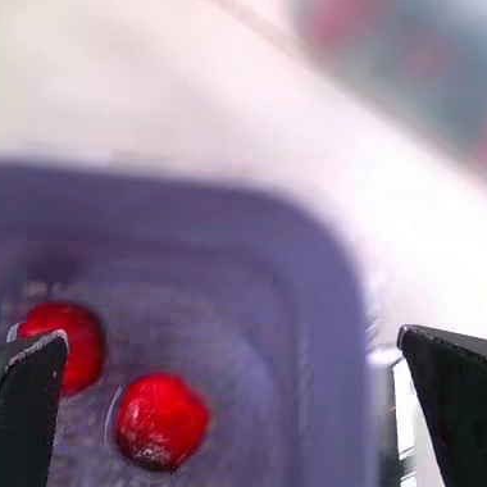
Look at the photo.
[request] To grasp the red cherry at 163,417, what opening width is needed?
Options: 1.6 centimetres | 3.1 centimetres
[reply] 3.1 centimetres
